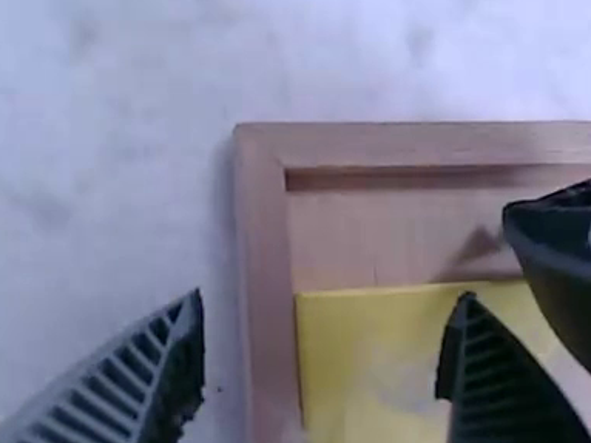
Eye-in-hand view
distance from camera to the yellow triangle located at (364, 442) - 14.7 centimeters
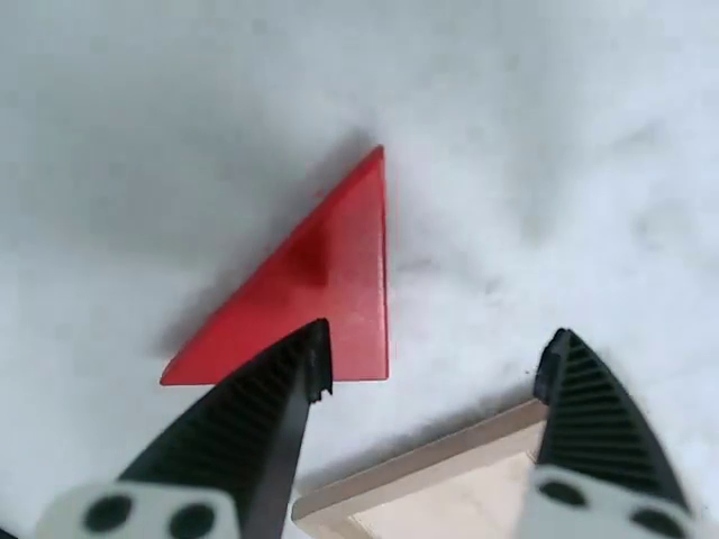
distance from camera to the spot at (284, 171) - 12.8 centimeters
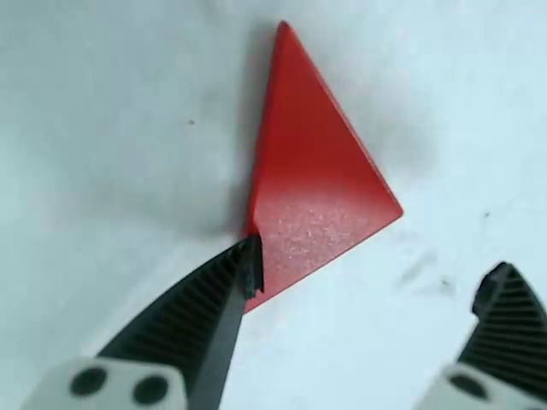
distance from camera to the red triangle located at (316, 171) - 12.0 centimeters
